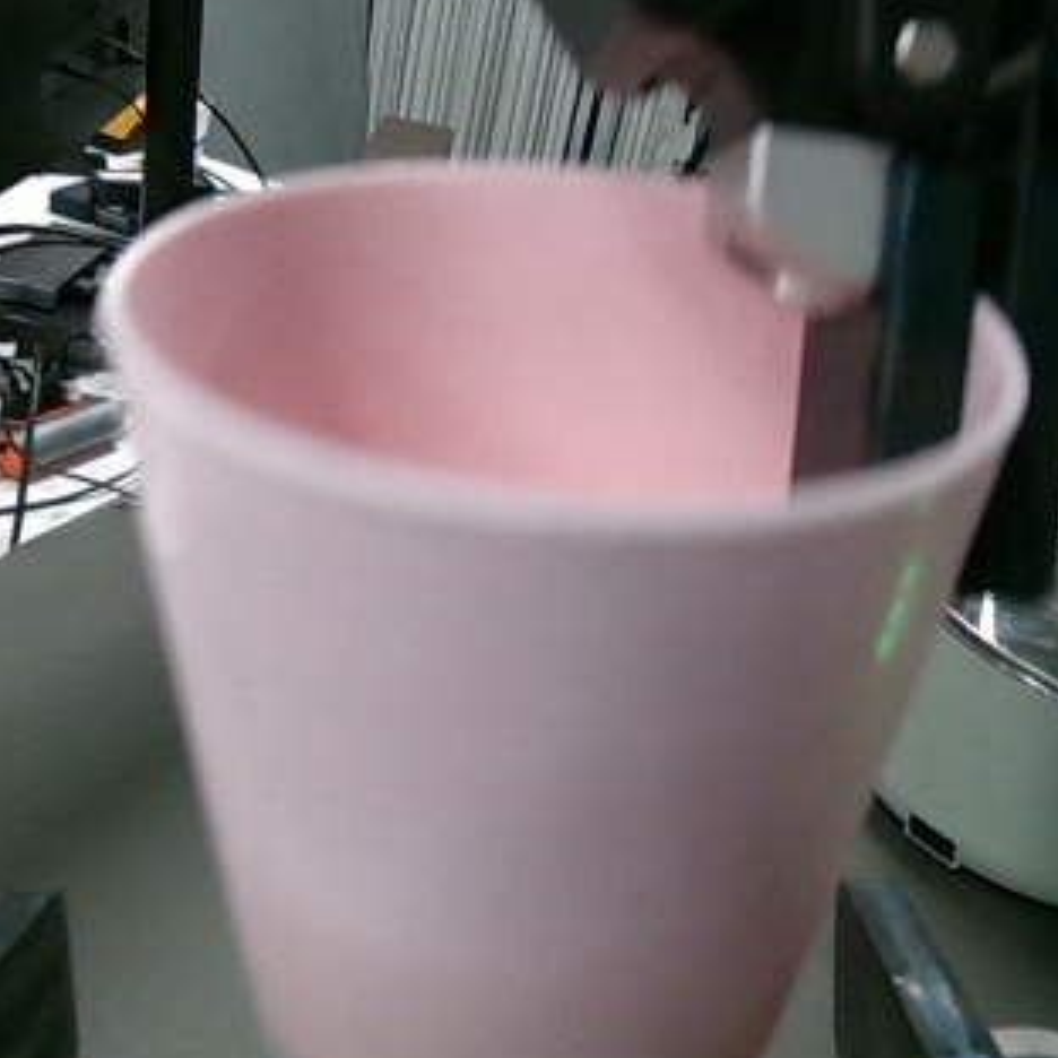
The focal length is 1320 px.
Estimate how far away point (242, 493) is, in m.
0.105
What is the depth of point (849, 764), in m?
0.124
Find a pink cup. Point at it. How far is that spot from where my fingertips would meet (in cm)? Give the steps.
Where the fingertips would meet: pixel (458, 968), depth ≈ 16.4 cm
Pink cup: pixel (540, 679), depth ≈ 10.7 cm
Ahead = object depth - fingertip depth = 10.7 - 16.4 = -5.7 cm
Right of the fingertips ≈ 1.0 cm
Down from the fingertips ≈ -4.5 cm
Straight-line distance = sqrt(ahead^2 + right^2 + down^2) = sqrt((-5.7)^2 + 1.0^2 + (-4.5)^2) = 7.3 cm
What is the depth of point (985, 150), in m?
0.135
